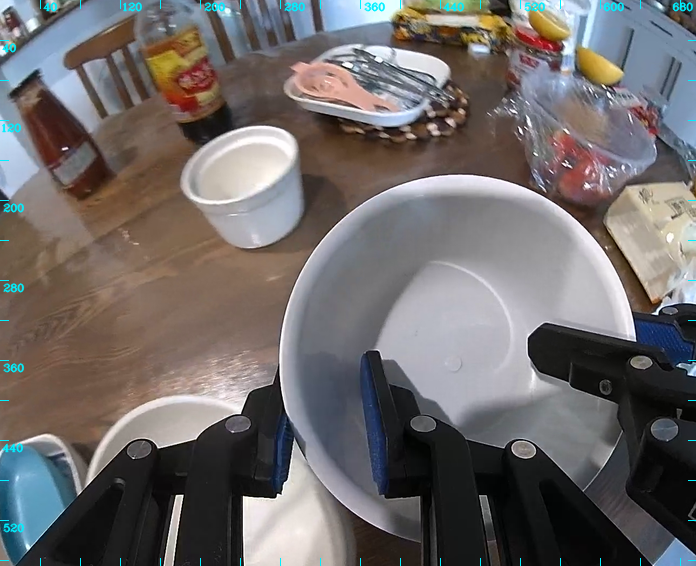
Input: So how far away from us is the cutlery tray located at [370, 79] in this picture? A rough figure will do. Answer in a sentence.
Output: From the viewpoint of this photo, the cutlery tray located at [370, 79] is 0.29 metres away.
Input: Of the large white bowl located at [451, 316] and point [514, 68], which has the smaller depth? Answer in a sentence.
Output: Of the large white bowl located at [451, 316] and point [514, 68], the lower depth value goes to the large white bowl located at [451, 316].
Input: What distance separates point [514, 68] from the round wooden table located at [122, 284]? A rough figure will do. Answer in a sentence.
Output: From point [514, 68] to the round wooden table located at [122, 284] it is 0.48 metres.
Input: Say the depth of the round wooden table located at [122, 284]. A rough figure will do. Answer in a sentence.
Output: The camera is separated from the round wooden table located at [122, 284] by 0.24 metres.
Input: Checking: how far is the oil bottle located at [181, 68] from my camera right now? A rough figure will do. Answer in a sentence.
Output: Relative to the camera, the oil bottle located at [181, 68] sits at a depth of 0.24 metres.
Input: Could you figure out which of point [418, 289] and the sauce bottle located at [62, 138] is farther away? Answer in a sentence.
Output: Looking at point [418, 289] and the sauce bottle located at [62, 138], the one further back is the sauce bottle located at [62, 138].
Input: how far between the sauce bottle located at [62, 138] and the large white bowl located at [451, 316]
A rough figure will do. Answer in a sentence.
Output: The distance from the sauce bottle located at [62, 138] to the large white bowl located at [451, 316] is 0.43 metres.
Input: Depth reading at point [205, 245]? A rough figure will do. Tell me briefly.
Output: Along the camera's viewing axis, point [205, 245] is 0.25 metres out.
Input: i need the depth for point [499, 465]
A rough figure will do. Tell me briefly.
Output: Along the camera's viewing axis, point [499, 465] is 0.07 metres out.
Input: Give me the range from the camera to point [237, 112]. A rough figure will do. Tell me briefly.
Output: The depth at point [237, 112] is 0.36 metres.
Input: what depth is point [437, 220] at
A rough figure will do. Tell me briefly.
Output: The distance from the camera to point [437, 220] is 0.12 metres.
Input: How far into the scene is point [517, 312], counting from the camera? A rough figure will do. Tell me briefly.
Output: Along the camera's viewing axis, point [517, 312] is 0.13 metres out.
